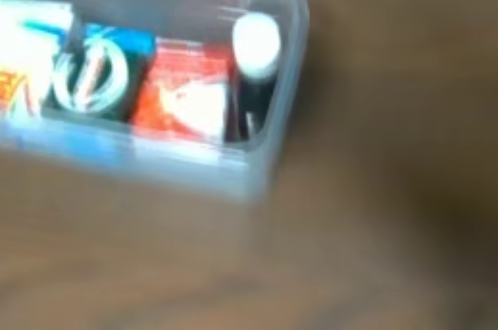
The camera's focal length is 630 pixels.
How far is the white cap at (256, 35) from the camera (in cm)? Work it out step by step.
True span ≈ 4.3 cm
Edge pixels: (256, 12), (256, 79)
Span in the image = 79 - 12 = 67 px
Depth = focal length × true span / span in the image = 630 × 4.3 / 67 = 40.4 cm
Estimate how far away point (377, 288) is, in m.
0.424
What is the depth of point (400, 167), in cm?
46.3
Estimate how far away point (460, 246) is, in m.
0.431
